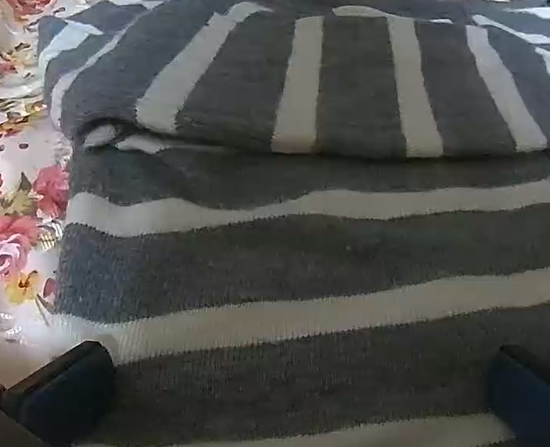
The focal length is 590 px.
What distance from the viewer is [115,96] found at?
185mm

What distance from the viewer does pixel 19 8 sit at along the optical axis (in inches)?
12.67

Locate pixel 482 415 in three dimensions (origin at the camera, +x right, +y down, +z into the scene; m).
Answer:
(0.048, 0.045, 0.128)

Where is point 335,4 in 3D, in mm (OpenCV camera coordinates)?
(33, -121, 312)

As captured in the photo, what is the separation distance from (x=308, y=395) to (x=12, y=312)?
83mm

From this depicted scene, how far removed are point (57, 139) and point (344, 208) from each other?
4.18 inches

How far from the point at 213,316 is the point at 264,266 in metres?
0.021

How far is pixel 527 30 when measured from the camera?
0.314 metres

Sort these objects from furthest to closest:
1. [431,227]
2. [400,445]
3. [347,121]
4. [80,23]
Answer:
[80,23], [347,121], [431,227], [400,445]

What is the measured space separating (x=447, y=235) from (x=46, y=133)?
0.144 metres

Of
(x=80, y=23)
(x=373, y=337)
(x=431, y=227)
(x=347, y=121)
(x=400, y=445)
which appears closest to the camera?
(x=400, y=445)

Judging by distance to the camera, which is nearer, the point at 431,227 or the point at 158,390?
the point at 158,390

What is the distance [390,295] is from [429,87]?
10.4 centimetres

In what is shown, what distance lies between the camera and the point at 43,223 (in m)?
0.174

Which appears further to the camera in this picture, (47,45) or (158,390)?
(47,45)

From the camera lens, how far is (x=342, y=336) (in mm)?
144

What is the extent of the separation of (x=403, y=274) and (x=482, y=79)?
4.45 inches

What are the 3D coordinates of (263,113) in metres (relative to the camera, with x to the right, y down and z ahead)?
(-0.004, -0.037, 0.197)

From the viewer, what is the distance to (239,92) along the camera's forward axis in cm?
20.7

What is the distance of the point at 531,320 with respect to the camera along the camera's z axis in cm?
14.5

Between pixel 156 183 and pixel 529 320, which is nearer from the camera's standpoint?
pixel 529 320

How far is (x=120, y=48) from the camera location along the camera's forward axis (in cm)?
21.9

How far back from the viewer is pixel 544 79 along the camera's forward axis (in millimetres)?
233
